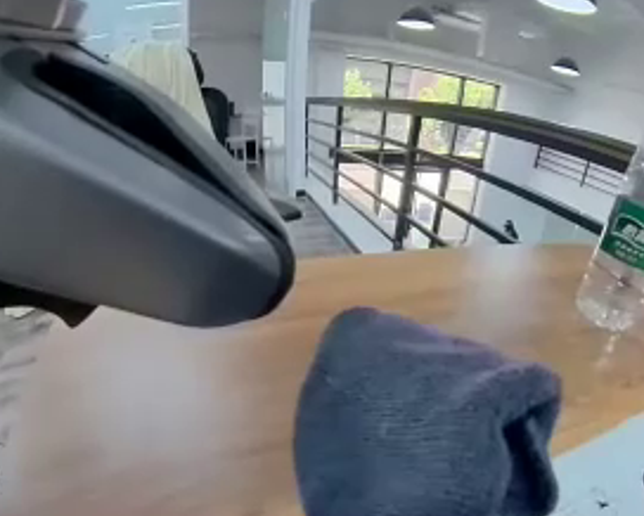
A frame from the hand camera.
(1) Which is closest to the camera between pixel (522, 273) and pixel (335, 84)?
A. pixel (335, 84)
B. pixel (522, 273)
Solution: B. pixel (522, 273)
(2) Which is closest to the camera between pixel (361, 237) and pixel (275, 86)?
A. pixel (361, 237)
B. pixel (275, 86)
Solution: A. pixel (361, 237)
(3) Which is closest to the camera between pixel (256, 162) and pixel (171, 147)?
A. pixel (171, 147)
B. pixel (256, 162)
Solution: A. pixel (171, 147)
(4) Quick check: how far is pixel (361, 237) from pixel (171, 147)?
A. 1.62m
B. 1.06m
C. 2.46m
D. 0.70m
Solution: C. 2.46m
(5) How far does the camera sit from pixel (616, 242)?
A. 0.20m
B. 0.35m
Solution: B. 0.35m
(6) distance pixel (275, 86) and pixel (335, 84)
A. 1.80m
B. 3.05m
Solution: A. 1.80m
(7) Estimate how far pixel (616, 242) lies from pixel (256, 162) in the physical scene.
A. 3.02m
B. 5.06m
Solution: B. 5.06m
